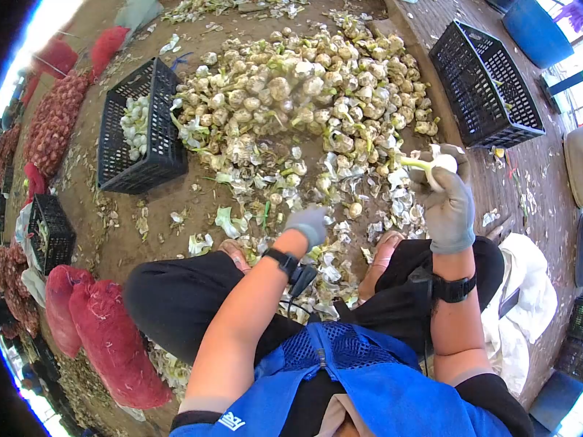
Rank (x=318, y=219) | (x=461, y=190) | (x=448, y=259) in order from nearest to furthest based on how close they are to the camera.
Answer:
(x=461, y=190)
(x=448, y=259)
(x=318, y=219)

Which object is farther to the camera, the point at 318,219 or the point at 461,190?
the point at 318,219

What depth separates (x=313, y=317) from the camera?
0.458m

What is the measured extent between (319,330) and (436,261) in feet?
0.719

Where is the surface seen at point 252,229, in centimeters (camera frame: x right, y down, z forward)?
(-12.8, 3.6, 72.8)

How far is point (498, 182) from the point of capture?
0.564 meters

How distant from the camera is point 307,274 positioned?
40.9 centimetres

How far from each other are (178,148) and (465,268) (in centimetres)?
86.8

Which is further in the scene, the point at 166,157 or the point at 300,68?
the point at 166,157

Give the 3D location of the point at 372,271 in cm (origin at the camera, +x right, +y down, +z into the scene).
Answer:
(24.4, 16.2, 63.1)

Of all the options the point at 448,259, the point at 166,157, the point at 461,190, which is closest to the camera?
the point at 461,190

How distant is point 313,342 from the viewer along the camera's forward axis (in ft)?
1.062

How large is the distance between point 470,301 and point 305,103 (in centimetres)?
63.0

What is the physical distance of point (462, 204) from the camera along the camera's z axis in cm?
19.8

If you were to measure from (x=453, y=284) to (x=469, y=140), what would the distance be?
2.022 ft

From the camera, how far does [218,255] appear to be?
0.614 metres

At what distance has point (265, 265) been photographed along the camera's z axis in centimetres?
36.8

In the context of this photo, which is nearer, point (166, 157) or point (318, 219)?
point (318, 219)

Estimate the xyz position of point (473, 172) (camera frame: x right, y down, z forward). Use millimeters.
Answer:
(622, -163, 572)

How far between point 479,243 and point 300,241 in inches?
13.22

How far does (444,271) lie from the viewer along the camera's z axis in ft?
0.800

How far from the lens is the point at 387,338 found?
0.325 meters

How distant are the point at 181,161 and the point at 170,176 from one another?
0.066 meters
